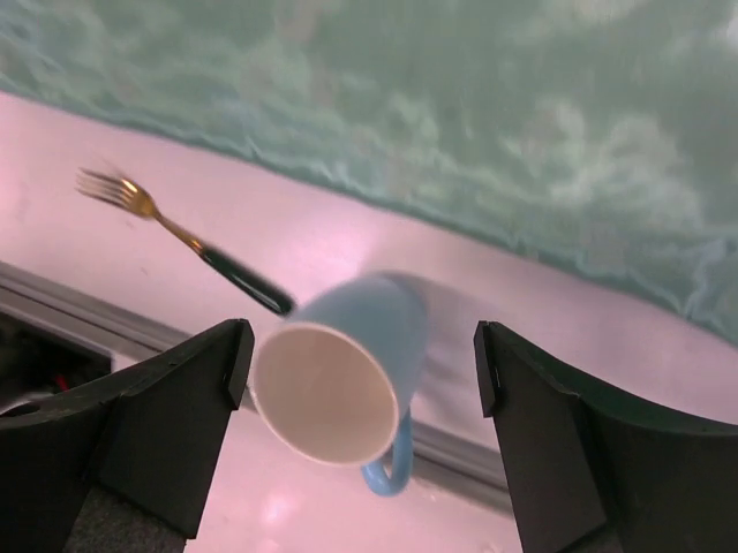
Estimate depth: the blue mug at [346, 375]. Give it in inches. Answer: That's 10.9 inches.
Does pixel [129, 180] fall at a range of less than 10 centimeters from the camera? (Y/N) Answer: N
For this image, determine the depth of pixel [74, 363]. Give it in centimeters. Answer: Its depth is about 44.4 centimeters.
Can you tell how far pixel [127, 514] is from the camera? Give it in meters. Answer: Approximately 0.083 meters.
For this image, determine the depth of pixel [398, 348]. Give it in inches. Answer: I'd estimate 9.1 inches.
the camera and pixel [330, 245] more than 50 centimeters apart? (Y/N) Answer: N
